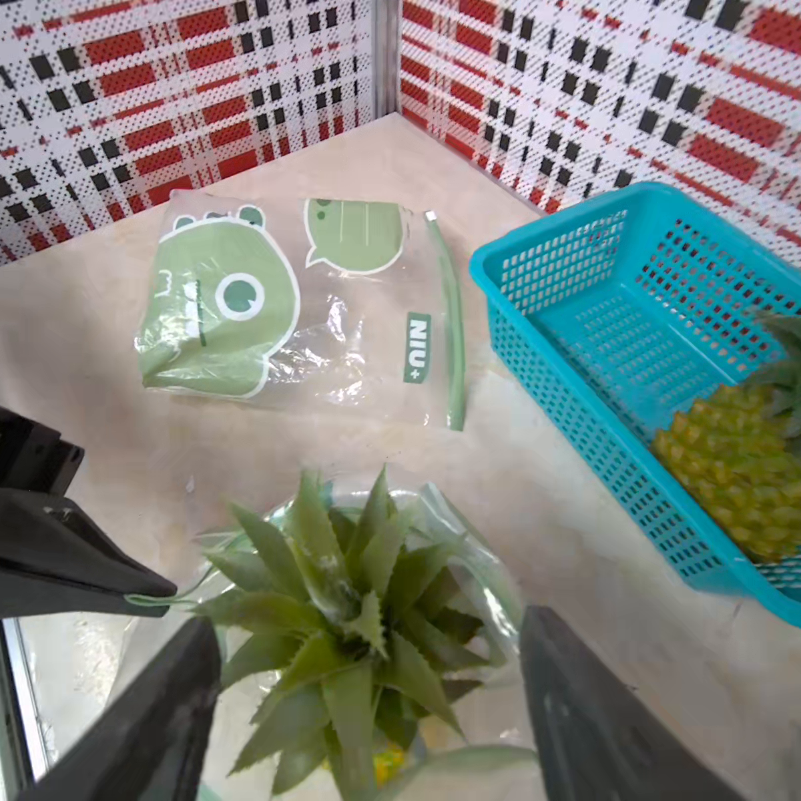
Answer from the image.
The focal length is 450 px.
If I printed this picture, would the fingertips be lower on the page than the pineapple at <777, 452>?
yes
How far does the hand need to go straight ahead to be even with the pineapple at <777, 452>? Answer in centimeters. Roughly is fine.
17 cm
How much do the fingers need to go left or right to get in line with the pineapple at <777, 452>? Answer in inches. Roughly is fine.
10 in to the right
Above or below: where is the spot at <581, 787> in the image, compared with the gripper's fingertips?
below
